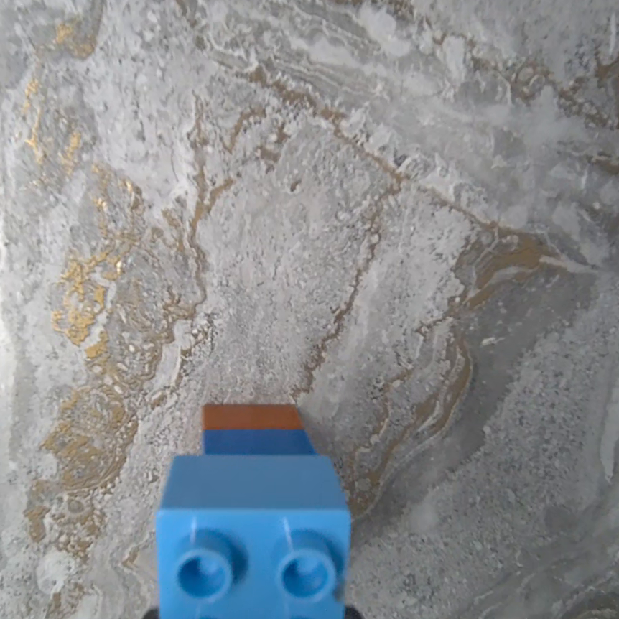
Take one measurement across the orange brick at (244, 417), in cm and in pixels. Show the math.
Real size: about 3.1 cm
Edges: (202, 417), (299, 417)
Size in pixels = 299 - 202 = 97 px
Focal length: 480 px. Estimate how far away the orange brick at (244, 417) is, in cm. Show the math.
Depth = focal length * real size / size in pixels = 480 * 3.1 / 97 = 15.3 cm
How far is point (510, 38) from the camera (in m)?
0.143
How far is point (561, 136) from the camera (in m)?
0.152
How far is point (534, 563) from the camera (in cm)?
19.5
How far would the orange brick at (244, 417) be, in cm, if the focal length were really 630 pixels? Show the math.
Depth = focal length * real size / size in pixels = 630 * 3.1 / 97 = 20.1 cm
